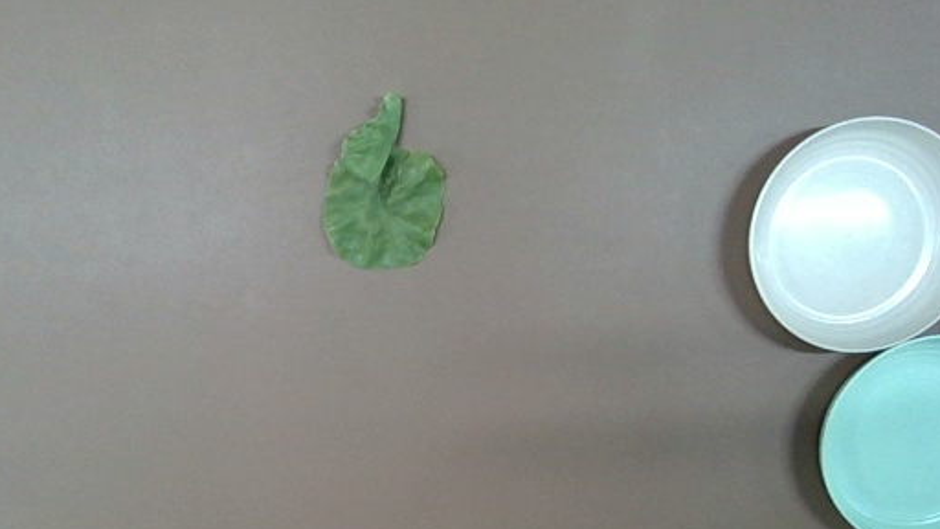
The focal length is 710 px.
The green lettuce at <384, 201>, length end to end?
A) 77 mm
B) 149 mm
B) 149 mm
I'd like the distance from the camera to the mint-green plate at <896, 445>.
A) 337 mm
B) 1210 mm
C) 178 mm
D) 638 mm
D) 638 mm
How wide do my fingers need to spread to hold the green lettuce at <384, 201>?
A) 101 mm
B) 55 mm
A) 101 mm
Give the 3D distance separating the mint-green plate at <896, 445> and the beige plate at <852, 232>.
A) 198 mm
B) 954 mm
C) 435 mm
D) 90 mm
A) 198 mm
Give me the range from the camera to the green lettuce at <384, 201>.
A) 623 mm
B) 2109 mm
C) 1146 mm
A) 623 mm
